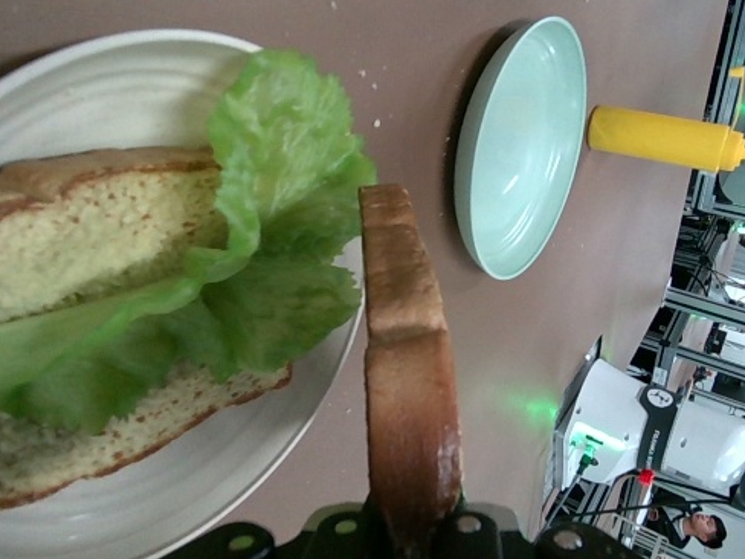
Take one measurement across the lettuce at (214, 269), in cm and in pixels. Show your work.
Physical size ≈ 14.8 cm
Edge pixels: (56, 425), (353, 134)
Apparent size = √((353 - 56)² + (425 - 134)²) = 416 px
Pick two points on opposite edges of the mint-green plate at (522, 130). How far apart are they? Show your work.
Physical size ≈ 19.1 cm
Edge pixels: (490, 274), (549, 18)
Apparent size = √((549 - 490)² + (274 - 18)²) = 263 px
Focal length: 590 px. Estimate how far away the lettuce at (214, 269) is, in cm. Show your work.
Depth = focal length × physical size / apparent size = 590 × 14.8 / 416 = 21.0 cm
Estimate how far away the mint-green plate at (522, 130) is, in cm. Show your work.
Depth = focal length × physical size / apparent size = 590 × 19.1 / 263 = 42.8 cm
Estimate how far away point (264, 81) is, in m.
0.208
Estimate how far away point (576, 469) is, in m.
0.948
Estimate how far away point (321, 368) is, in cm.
30.1
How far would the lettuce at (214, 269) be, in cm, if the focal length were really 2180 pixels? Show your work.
Depth = focal length × physical size / apparent size = 2180 × 14.8 / 416 = 77.6 cm
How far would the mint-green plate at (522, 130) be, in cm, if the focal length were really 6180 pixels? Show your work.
Depth = focal length × physical size / apparent size = 6180 × 19.1 / 263 = 448.8 cm
